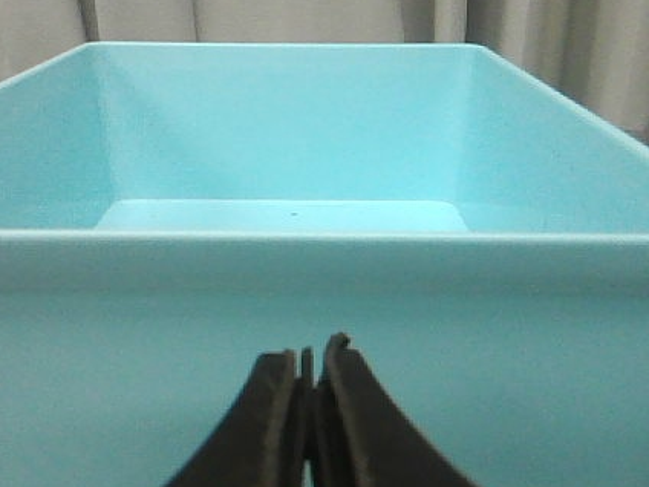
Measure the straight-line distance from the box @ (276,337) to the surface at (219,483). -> Roughly 9.7 cm
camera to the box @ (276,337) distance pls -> Roughly 17.5 cm
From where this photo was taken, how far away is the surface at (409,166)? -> Roughly 47.5 cm
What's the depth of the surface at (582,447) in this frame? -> Roughly 19.1 cm
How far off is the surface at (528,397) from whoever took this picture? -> Roughly 18.3 cm
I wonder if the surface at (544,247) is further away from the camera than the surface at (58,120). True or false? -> False
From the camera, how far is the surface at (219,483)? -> Roughly 7.8 cm
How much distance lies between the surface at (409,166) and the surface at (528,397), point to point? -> Roughly 30.4 cm
